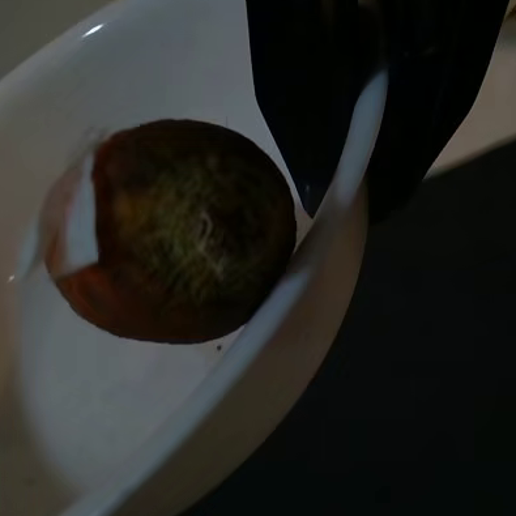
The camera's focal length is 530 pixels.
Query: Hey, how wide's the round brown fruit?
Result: 2.7 cm.
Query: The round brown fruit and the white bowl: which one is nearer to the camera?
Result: The round brown fruit.
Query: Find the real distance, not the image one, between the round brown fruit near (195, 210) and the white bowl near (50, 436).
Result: 10.4 cm.
